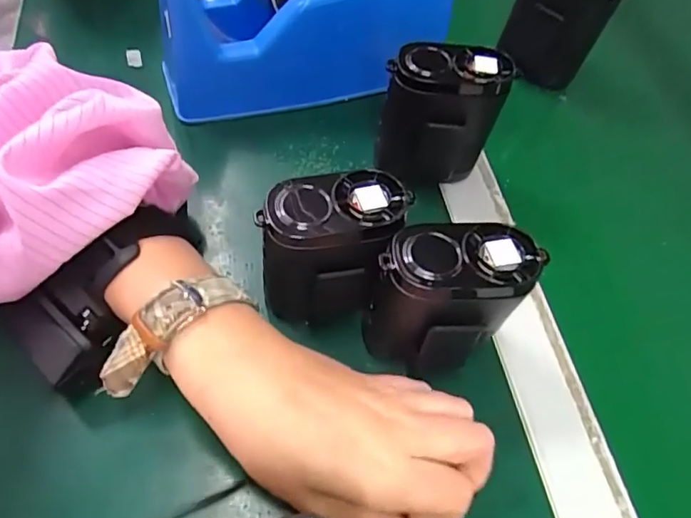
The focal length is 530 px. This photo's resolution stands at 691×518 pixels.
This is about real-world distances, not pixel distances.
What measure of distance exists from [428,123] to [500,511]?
214mm

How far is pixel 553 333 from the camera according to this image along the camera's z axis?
0.323m

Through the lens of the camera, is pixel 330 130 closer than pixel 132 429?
No

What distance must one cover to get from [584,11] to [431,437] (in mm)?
337

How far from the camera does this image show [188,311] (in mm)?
220

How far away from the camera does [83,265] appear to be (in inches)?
9.55

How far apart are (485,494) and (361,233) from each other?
0.144 metres

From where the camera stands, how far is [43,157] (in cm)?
22.6

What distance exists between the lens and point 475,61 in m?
0.318

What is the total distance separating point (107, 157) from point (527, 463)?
0.260 m

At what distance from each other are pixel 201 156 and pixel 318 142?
0.284 ft

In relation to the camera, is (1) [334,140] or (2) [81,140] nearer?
(2) [81,140]

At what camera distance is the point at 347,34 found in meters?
0.373

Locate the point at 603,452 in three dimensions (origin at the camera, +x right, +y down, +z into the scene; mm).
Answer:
(134, 102, 287)

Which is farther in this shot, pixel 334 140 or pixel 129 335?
pixel 334 140

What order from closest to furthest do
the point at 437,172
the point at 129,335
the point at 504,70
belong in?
the point at 129,335 < the point at 504,70 < the point at 437,172

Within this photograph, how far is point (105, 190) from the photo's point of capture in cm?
23.0

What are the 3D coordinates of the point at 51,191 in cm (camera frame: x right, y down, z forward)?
(-12.2, -2.8, 21.1)

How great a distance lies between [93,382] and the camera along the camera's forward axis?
0.820ft

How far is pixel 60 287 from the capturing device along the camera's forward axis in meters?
0.246

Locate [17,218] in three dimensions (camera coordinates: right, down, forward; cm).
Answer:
(-13.5, -1.7, 20.7)

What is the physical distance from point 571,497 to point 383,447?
11.7cm

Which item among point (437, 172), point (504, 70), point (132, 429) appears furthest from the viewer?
point (437, 172)
